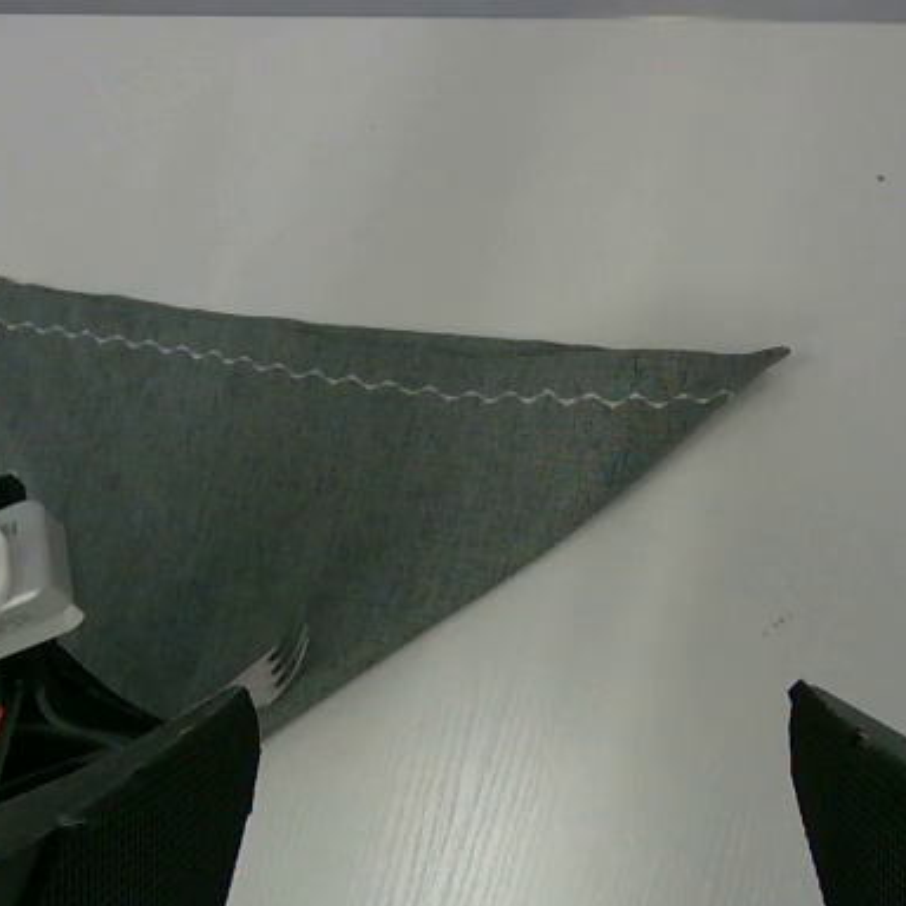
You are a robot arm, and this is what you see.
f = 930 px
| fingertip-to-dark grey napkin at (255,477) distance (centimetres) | 34.9 |
